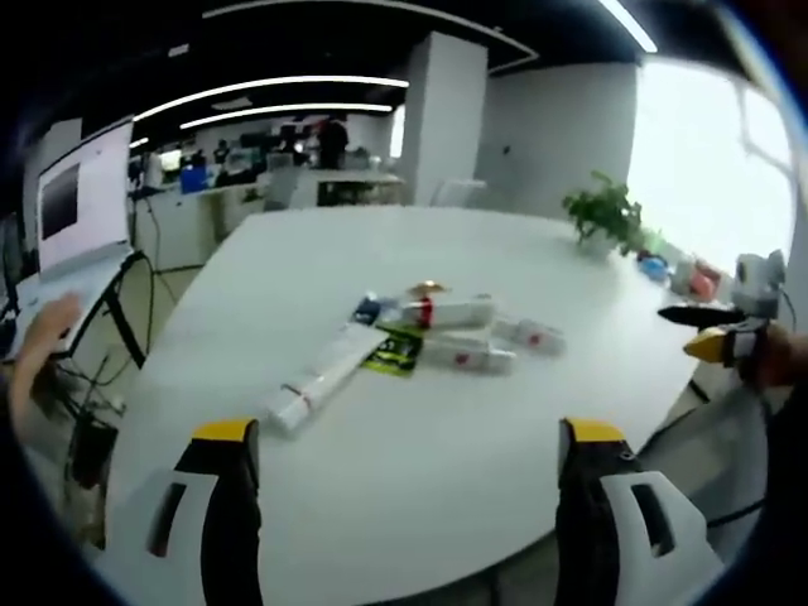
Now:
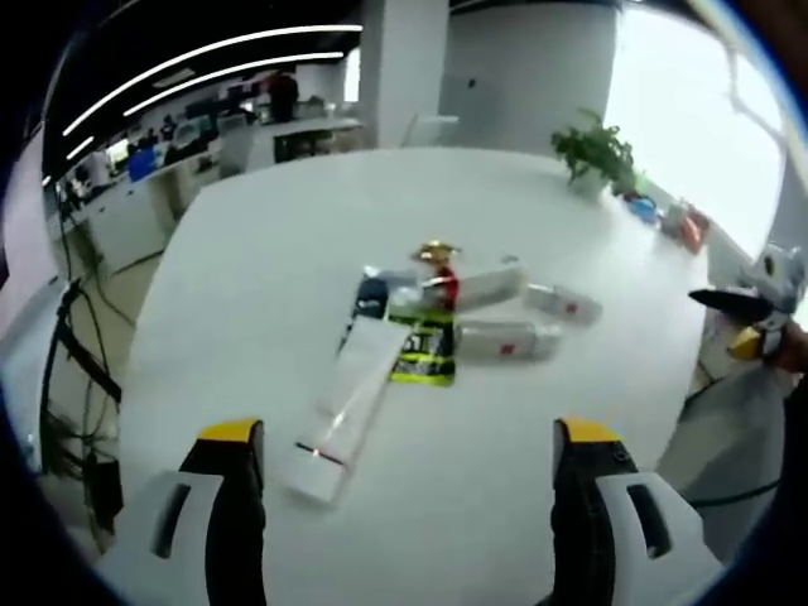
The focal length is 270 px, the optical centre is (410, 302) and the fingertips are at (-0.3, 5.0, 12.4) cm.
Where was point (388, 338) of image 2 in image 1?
[368, 337]
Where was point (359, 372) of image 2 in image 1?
[340, 353]
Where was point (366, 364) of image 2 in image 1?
[347, 349]
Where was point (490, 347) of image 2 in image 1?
[446, 355]
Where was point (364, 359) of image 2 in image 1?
[346, 346]
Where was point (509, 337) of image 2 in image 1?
[464, 350]
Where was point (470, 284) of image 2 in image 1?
[443, 310]
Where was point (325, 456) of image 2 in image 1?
[300, 395]
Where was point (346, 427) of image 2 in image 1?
[320, 383]
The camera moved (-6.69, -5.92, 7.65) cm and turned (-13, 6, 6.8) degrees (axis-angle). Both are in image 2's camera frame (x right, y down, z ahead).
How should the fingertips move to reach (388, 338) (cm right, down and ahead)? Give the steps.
In image 1: (368, 337)
Lens distortion: small
With the camera's turn undone = (368, 337) rotated by (13, -6, -6.8) degrees = (340, 282)
Disparity in y = 282 - 338 = -56 px
Pixels from centre = 282 - 302 = -20 px
Depth = (focal length · move down - pixels from centre · move ahead) / disparity = (270 · (-5.92) - (-20) · 7.65) / (-56) = (-1598.4 - (-153)) / (-56) = -1445.4 / (-56) = 25.8 cm
Right of the camera = (x - centre x) · depth / focal length = (388 - 410) · 25.8 / 270 = -2.1 cm
Down from the camera = (y - centre y) · depth / focal length = (338 - 302) · 25.8 / 270 = 3.4 cm
Offset = (right, down, depth) - fingertips = (-2.1, 3.4, 25.8) - (-0.3, 5.0, 12.4) = (-1.8, -1.6, 13.4) cm
Between the fingers? no
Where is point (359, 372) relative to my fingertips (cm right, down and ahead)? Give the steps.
In image 1: (340, 353)
Lens distortion: small
With the camera's turn undone = (340, 353) rotated by (13, -6, -6.8) degrees = (314, 302)
Disparity in y = 302 - 372 = -70 px
Pixels from centre = 302 - 302 = 0 px
Depth = (focal length · move down - pixels from centre · move ahead) / disparity = (270 · (-5.92) - 0 · 7.65) / (-70) = (-1598.4 - 0) / (-70) = -1598.4 / (-70) = 22.8 cm
Right of the camera ≈ -4.5 cm
Down from the camera ≈ 6.1 cm
Offset = (right, down, depth) - fingertips = (-4.5, 6.1, 22.8) - (-0.3, 5.0, 12.4) = (-4.2, 1.1, 10.4) cm
Between the fingers? no
